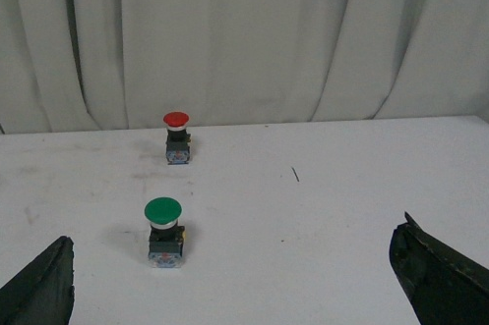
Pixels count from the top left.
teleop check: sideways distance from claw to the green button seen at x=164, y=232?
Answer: For the green button seen at x=164, y=232: 3.1 cm to the left.
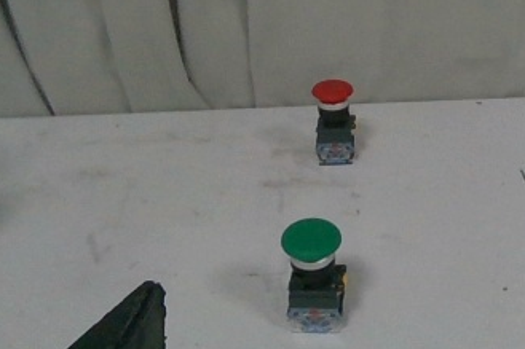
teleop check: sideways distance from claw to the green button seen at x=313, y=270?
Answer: For the green button seen at x=313, y=270: 3.1 cm to the left.
